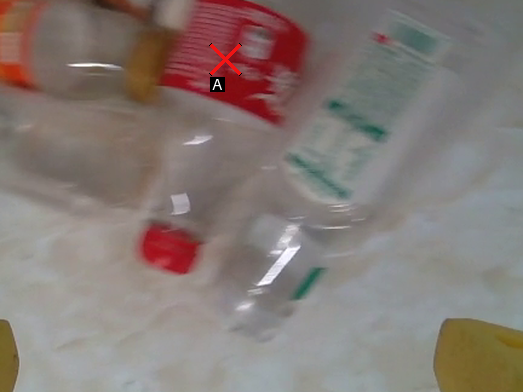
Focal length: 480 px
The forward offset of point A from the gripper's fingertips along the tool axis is 13 cm.
